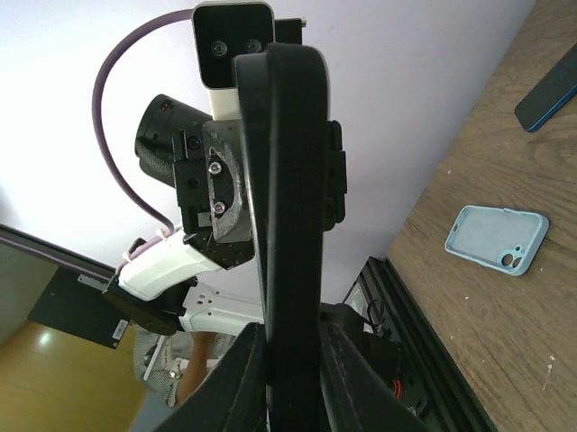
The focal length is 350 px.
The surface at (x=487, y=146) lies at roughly 554 mm from the camera.
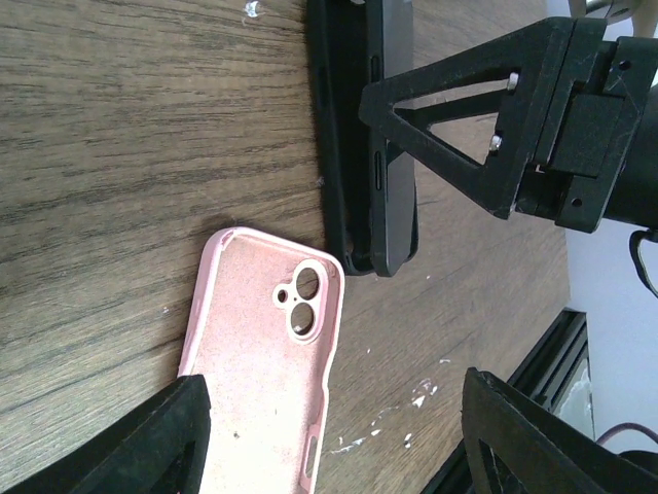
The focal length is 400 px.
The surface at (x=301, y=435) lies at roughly 196 mm from the camera.
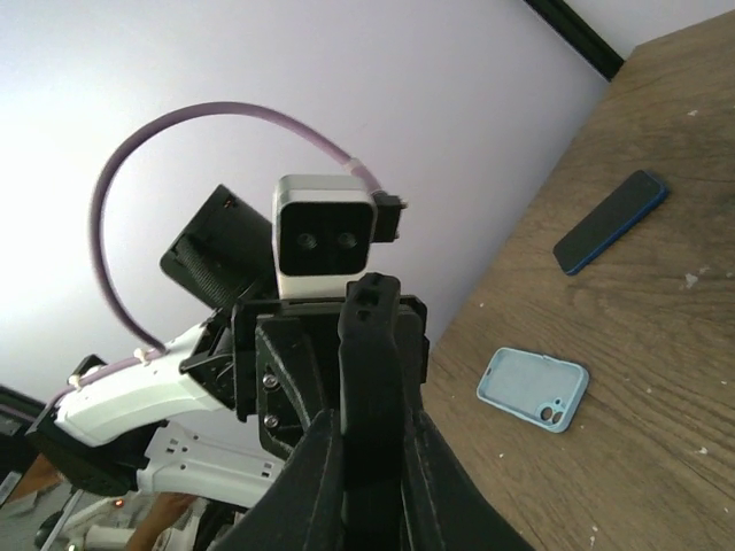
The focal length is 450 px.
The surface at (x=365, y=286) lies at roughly 128 mm from the camera.
